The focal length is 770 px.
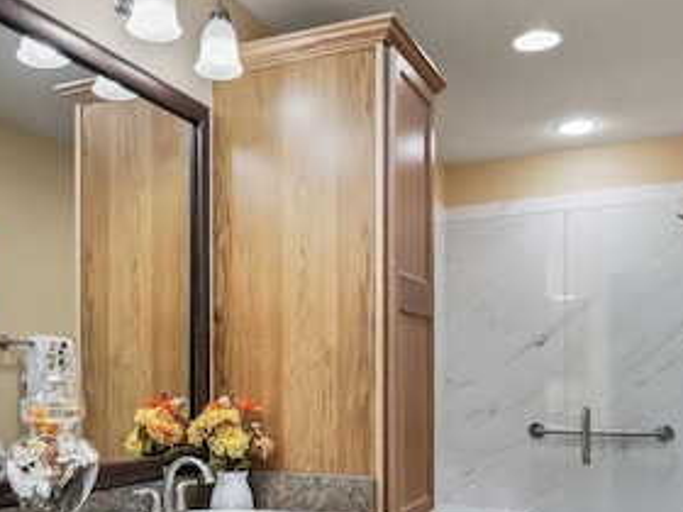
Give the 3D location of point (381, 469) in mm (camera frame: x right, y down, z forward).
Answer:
(108, 579, 2040)

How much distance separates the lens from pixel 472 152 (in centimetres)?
409

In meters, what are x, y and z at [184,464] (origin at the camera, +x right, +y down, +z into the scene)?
(-0.41, 0.54, 1.92)

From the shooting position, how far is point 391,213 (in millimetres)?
2157

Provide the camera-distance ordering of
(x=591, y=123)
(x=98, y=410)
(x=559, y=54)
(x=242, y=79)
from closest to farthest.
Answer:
(x=98, y=410), (x=242, y=79), (x=559, y=54), (x=591, y=123)

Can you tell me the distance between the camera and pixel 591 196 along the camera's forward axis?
399 cm

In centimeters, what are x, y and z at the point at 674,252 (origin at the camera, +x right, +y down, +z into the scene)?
(156, 1, 380)

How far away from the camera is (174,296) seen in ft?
7.06

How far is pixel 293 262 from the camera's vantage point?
2204 millimetres

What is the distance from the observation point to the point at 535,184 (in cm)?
412

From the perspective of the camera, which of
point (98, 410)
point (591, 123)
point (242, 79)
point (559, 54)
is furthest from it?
point (591, 123)

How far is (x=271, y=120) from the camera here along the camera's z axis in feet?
7.54

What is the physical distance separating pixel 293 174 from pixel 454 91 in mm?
1267

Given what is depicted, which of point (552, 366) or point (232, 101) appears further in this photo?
point (552, 366)

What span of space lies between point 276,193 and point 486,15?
945 millimetres

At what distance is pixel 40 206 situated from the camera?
5.59 ft

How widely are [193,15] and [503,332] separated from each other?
7.92 ft

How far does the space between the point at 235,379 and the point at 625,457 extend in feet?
7.74

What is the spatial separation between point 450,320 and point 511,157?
0.89m

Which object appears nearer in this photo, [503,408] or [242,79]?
[242,79]

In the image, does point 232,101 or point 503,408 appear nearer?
point 232,101

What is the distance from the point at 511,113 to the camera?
353 centimetres

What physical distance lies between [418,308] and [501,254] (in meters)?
1.87
